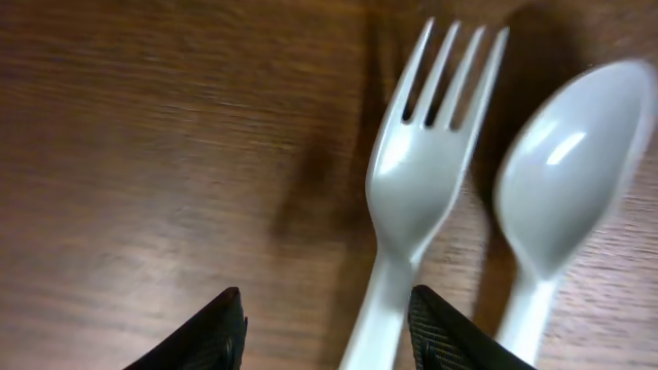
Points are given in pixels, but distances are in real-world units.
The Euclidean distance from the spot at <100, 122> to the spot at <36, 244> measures 54 millimeters.
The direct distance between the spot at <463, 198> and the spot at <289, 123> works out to 56 millimeters.
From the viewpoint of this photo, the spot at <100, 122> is 95 millimeters away.
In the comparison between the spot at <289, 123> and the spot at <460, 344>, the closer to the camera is the spot at <460, 344>.
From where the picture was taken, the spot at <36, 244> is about 112 millimeters away.
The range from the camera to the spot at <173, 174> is 101 millimeters.
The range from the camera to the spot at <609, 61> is 84 millimeters.
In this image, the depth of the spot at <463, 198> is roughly 100 millimeters.
